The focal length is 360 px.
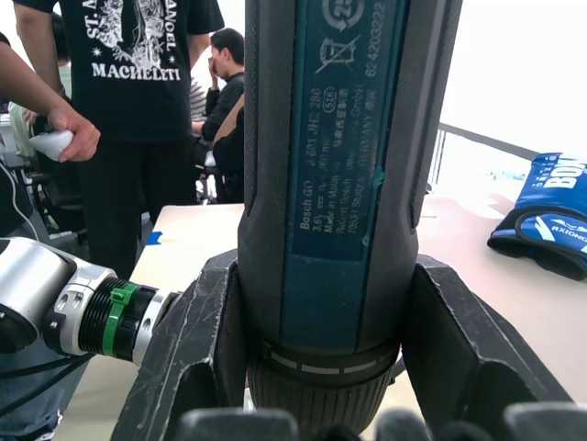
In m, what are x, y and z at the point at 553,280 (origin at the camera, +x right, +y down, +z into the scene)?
(0.328, 0.078, 0.457)

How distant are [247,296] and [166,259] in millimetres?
445

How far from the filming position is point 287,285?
0.07 metres

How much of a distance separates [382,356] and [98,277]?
0.26 metres

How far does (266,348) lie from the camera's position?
7.5cm

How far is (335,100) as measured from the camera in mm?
57

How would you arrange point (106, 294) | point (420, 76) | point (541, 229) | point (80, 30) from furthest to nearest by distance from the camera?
point (80, 30) → point (541, 229) → point (106, 294) → point (420, 76)

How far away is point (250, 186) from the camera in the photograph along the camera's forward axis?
0.216 ft

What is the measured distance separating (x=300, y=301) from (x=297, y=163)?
2.6cm

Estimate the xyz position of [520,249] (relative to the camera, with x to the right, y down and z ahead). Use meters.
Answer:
(0.316, 0.042, 0.504)

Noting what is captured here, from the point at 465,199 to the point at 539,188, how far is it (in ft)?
0.49

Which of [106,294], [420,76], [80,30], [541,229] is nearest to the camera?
[420,76]

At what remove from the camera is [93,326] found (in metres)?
0.26

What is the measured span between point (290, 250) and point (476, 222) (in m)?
0.62

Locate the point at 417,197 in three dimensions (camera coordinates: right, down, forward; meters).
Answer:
(0.022, -0.004, 0.064)

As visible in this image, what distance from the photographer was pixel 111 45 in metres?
0.88

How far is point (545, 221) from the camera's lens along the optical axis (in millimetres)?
492

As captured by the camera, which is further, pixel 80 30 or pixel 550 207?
pixel 80 30

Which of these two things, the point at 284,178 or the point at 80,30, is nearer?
the point at 284,178

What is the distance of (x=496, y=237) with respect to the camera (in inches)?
20.16

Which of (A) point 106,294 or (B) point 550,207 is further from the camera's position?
(B) point 550,207

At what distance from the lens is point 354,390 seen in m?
0.07
